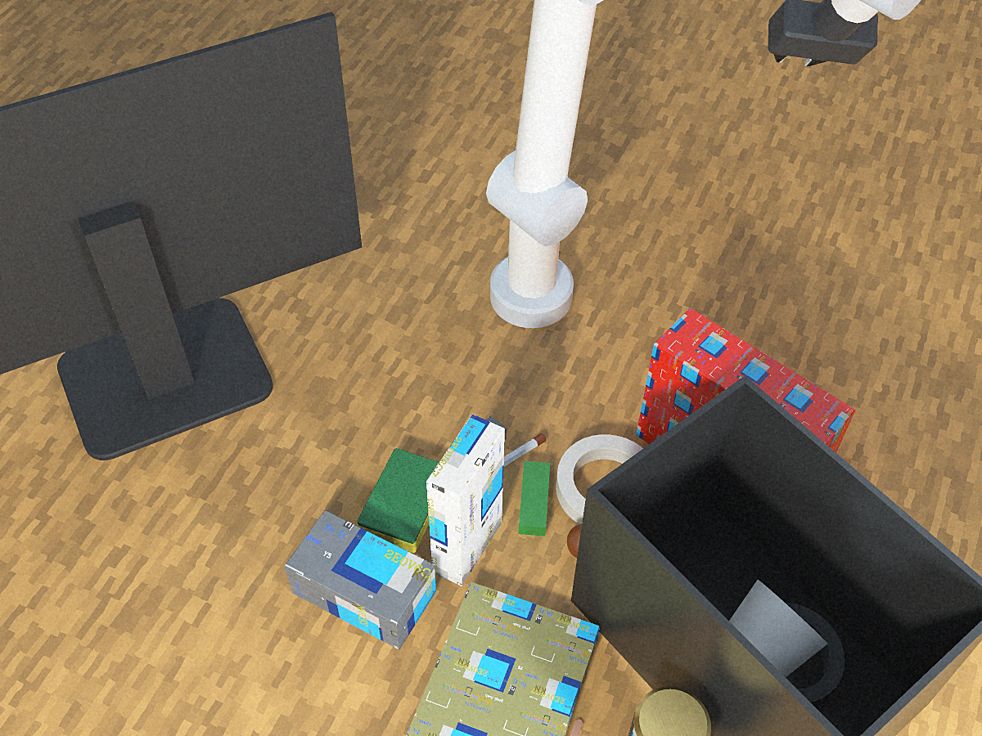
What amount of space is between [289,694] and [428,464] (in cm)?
28.1

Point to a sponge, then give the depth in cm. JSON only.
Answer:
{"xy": [399, 500], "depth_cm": 122.2}

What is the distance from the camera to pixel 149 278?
1183 mm

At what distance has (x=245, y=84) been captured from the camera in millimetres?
1095

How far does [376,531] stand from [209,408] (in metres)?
0.259

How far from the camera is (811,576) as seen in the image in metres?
1.162

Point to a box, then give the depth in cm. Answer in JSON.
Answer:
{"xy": [362, 579], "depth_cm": 112.8}

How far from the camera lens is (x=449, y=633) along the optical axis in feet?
3.721

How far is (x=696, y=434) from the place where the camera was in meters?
1.084

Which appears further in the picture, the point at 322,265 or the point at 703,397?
the point at 322,265

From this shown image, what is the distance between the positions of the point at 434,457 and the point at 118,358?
1.302 ft

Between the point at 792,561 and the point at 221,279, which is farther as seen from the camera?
the point at 221,279

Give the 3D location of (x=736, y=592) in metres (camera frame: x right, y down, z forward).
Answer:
(0.253, 0.232, 1.187)

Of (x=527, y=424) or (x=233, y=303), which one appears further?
(x=233, y=303)

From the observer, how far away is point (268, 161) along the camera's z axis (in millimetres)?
1177

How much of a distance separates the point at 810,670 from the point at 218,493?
645 mm

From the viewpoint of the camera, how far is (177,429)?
129.6 centimetres

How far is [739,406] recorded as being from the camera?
1108 mm

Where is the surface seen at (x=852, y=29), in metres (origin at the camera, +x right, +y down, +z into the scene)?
(0.428, -0.402, 1.365)
